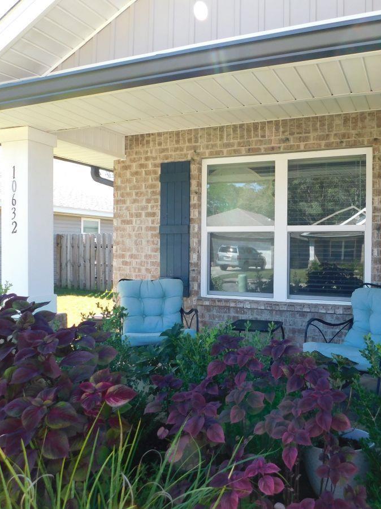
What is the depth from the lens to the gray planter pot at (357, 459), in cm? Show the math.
Opposite edges: (342, 433), (342, 497)
True span parallel to the image plane ≈ 29.1 cm
Apparent span = 497 − 433 = 64 px
Focal length ≈ 430 px
Distance = focal length × true span ÷ apparent span = 430 × 29.1 ÷ 64 = 195.5 cm
